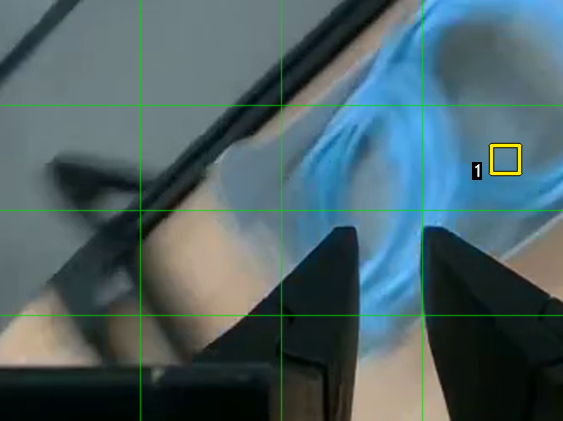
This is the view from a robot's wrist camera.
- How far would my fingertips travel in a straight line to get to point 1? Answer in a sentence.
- Distance is 257 mm.
